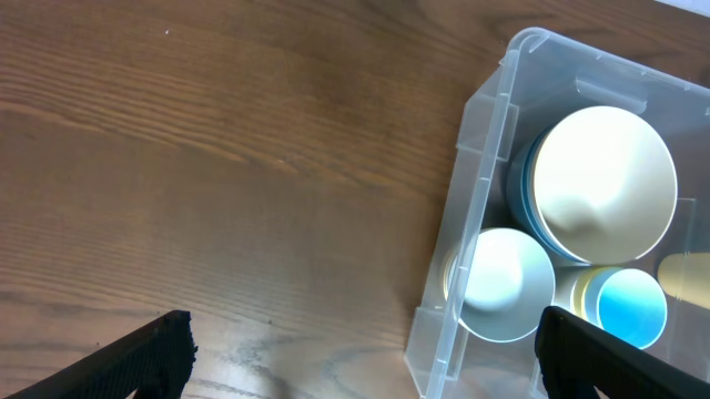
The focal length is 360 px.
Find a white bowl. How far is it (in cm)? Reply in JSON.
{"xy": [602, 170], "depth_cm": 41.7}
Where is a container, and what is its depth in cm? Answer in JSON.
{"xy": [558, 77], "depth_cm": 38.8}
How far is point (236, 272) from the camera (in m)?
0.411
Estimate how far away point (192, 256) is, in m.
0.404
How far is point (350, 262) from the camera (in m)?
0.434
